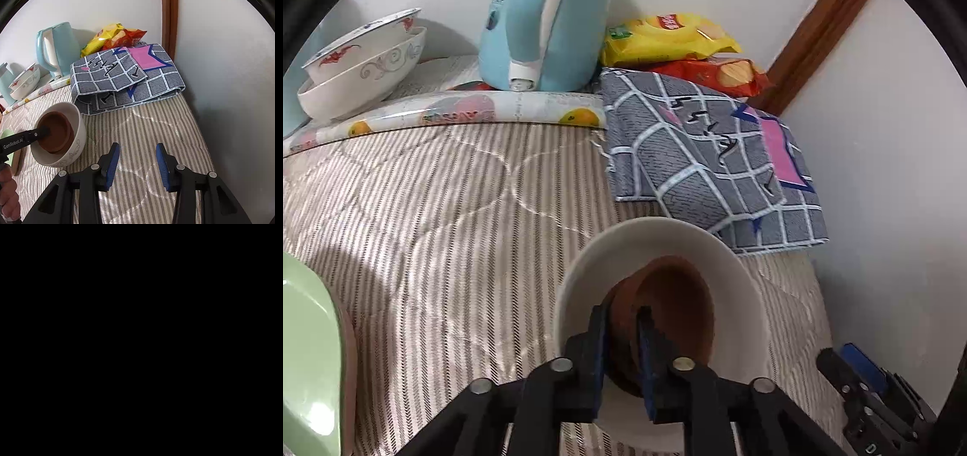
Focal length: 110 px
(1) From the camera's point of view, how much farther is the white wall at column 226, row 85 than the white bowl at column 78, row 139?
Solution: By about 0.076 m.
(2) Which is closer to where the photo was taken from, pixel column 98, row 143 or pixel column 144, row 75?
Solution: Should be pixel column 98, row 143.
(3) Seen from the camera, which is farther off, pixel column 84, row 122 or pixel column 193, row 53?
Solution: Pixel column 193, row 53, I'd say.
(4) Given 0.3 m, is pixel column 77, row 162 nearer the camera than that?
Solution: Yes.
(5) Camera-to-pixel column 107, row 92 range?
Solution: About 0.240 m from the camera.
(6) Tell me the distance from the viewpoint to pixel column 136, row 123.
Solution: About 0.211 m from the camera.
